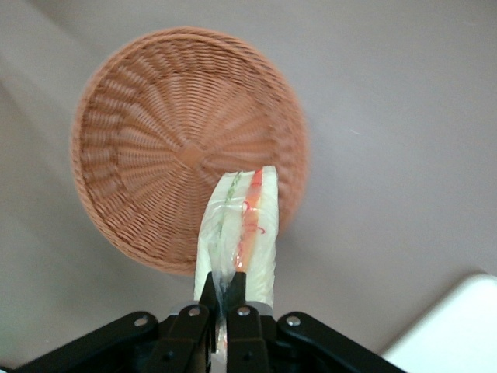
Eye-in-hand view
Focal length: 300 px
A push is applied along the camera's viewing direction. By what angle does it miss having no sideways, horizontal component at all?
Approx. 9 deg.
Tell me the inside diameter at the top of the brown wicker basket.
Approx. 0.271 m.
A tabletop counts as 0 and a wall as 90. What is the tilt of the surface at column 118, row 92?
Approx. 55 deg.
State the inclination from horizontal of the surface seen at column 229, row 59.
Approx. 61 deg.
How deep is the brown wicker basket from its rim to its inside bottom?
Approx. 0.043 m.
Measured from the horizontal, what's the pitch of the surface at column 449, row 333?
Approx. 0 deg.
